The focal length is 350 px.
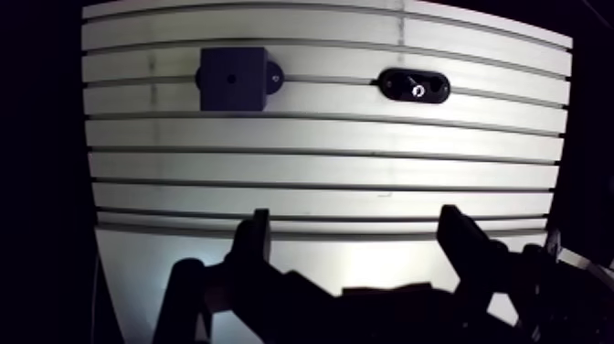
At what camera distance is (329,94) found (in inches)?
18.27

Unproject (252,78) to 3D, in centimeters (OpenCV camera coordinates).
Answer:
(-4.7, -11.1, 38.9)

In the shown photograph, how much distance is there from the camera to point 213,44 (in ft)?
1.465

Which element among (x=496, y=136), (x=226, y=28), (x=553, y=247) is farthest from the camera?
(x=553, y=247)

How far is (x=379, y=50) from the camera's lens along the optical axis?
447 mm

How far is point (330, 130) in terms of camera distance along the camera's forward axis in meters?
0.478

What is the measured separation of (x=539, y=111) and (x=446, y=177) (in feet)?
0.675

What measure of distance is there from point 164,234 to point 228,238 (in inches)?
4.06

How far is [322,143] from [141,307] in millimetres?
425

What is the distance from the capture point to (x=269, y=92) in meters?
0.451

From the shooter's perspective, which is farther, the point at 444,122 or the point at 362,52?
the point at 444,122

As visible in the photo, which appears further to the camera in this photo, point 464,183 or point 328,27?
point 464,183

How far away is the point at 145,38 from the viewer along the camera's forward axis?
1.434 feet

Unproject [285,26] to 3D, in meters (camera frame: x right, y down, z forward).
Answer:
(-0.011, -0.198, 0.437)

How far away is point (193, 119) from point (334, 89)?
199 mm

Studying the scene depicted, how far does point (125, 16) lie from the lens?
429mm

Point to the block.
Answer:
(220, 91)

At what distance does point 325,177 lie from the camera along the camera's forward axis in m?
0.497

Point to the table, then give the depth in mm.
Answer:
(320, 174), 496 mm
